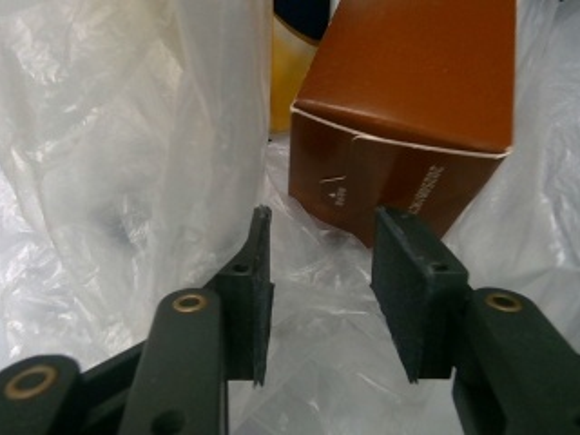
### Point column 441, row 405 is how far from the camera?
Approximately 98 mm

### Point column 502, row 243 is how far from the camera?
Approximately 128 mm

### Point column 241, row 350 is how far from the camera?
Approximately 73 mm

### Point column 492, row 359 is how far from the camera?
Approximately 55 mm

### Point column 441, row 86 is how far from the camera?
Approximately 94 mm

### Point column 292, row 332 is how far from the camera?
Approximately 100 mm

